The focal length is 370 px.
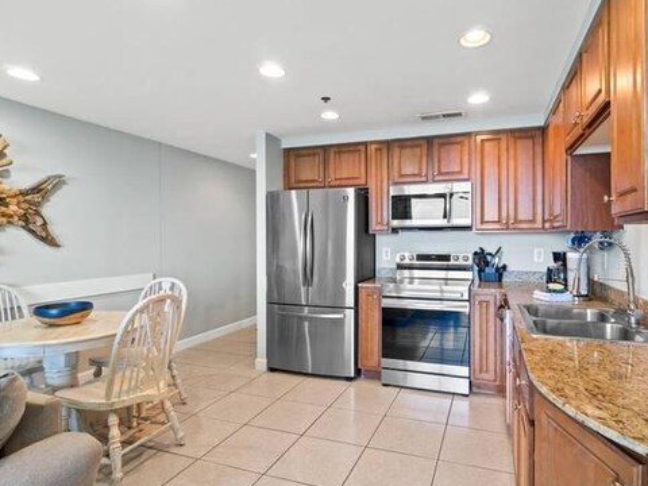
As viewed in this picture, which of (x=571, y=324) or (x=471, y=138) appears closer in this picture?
(x=571, y=324)

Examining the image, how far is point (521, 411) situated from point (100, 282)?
3623 millimetres

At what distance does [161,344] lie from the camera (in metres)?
2.37

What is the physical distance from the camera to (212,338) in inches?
195

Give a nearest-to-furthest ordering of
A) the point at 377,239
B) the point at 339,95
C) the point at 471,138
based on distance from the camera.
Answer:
1. the point at 339,95
2. the point at 471,138
3. the point at 377,239

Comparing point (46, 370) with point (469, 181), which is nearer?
point (46, 370)

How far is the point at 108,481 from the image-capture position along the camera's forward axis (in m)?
2.19

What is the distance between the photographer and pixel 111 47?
7.15 ft

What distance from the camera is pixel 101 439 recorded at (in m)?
2.56

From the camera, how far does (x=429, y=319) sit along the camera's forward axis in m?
3.10

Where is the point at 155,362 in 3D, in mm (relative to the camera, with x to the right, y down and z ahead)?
(-986, 712, 2360)

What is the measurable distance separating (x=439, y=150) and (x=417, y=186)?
1.29 feet

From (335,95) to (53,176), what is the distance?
247 centimetres

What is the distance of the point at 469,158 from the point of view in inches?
128

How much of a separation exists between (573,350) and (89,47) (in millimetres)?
2809

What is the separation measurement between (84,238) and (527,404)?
3745 mm

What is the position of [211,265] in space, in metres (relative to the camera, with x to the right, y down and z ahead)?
(-1.42, 0.28, 5.01)

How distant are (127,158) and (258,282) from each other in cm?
183

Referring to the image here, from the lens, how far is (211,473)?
86.2 inches

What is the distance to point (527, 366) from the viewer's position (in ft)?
3.93

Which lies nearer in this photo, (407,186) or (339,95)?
(339,95)

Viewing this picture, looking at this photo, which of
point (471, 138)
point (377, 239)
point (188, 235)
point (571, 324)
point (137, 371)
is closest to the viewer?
point (571, 324)

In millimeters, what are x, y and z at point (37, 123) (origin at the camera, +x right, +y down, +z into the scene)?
(-2289, -971, 3285)
